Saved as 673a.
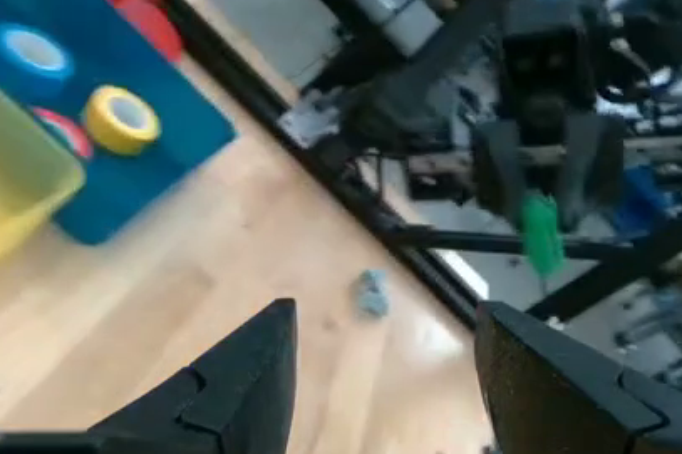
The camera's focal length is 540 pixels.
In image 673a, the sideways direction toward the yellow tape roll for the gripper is left.
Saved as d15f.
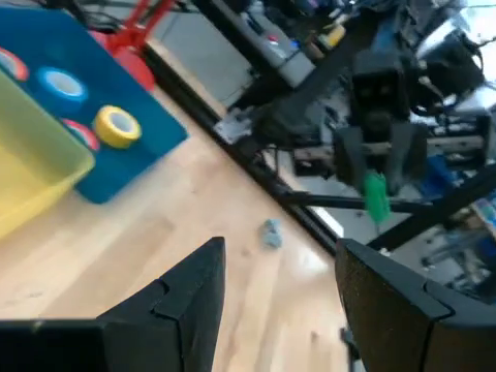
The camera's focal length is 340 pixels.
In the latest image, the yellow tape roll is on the left.
